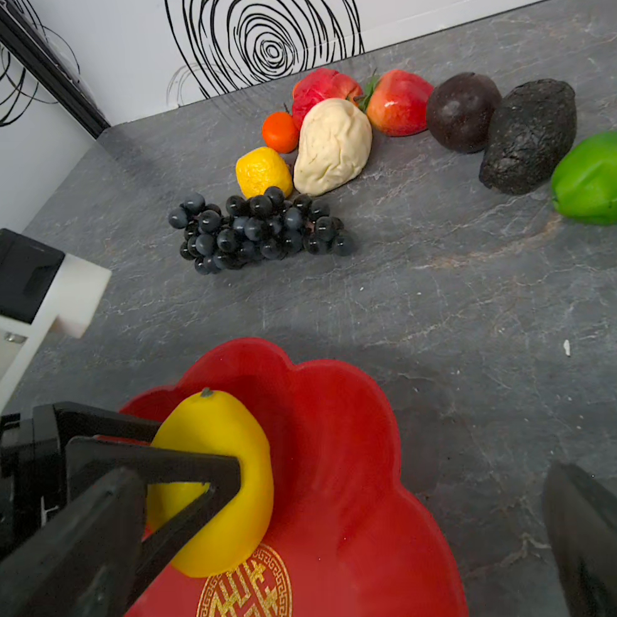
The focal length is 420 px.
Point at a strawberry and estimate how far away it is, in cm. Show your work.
Pixel: (324, 85)
Edges: (292, 108), (349, 77)
Size in pixels = sqrt((349 - 292)**2 + (108 - 77)**2) = 65 px
Actual size ~ 6.5 cm
Distance = focal length * actual size / size in pixels = 420 * 6.5 / 65 = 42.0 cm
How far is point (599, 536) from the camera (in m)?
0.078
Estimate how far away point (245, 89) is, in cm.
65.2
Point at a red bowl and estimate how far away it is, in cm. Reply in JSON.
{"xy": [353, 558], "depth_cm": 21.9}
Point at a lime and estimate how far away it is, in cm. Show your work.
Pixel: (609, 179)
Edges: (603, 132), (614, 222)
Size in pixels = sqrt((614 - 603)**2 + (222 - 132)**2) = 91 px
Actual size ~ 5.2 cm
Distance = focal length * actual size / size in pixels = 420 * 5.2 / 91 = 24.0 cm
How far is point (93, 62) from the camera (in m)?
0.771
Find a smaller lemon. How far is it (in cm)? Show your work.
Pixel: (262, 169)
Edges: (236, 173), (289, 170)
Size in pixels = sqrt((289 - 236)**2 + (173 - 170)**2) = 53 px
Actual size ~ 5.2 cm
Distance = focal length * actual size / size in pixels = 420 * 5.2 / 53 = 41.2 cm
